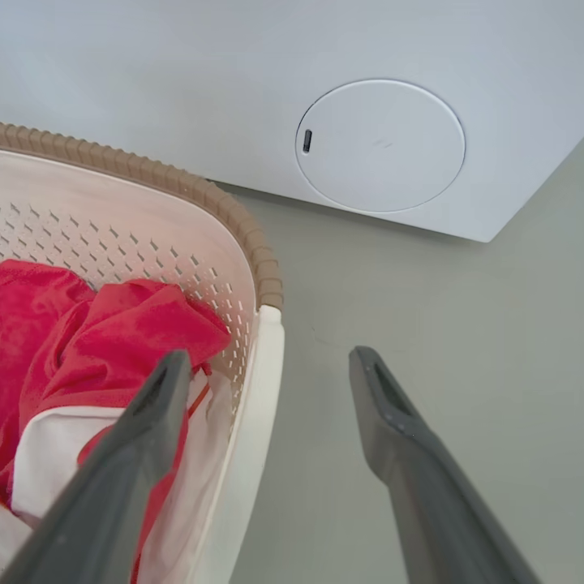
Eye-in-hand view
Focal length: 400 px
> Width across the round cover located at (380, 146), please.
Roughly 3.9 inches
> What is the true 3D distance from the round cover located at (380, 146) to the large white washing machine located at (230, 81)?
Roughly 3.8 inches
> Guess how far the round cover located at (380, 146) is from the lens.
Roughly 9.4 inches
